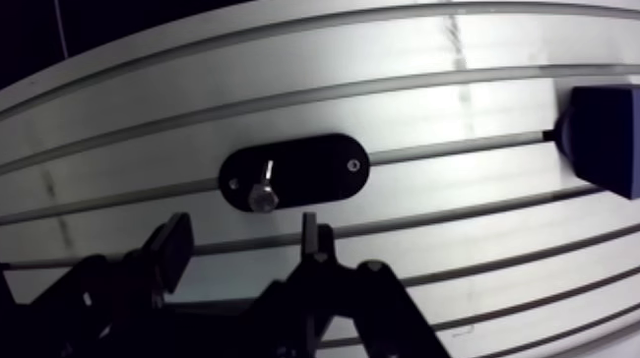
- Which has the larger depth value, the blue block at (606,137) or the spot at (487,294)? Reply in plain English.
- Farther: the spot at (487,294)
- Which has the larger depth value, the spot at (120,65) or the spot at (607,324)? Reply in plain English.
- Farther: the spot at (607,324)
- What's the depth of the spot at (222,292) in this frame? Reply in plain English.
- Depth: 28.5 centimeters.
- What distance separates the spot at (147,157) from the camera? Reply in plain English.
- I'd estimate 26.3 centimeters.
